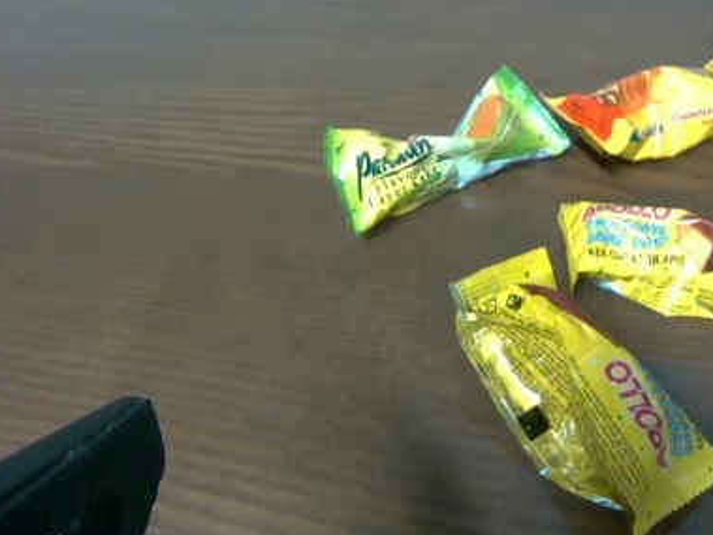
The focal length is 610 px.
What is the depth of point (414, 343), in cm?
25.9
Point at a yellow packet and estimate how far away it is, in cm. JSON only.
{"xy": [616, 445], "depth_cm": 19.8}
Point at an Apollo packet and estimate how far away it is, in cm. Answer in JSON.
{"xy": [663, 110], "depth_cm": 31.1}
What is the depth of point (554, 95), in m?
0.37
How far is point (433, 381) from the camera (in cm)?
24.7
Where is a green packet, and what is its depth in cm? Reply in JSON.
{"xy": [390, 172], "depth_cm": 29.3}
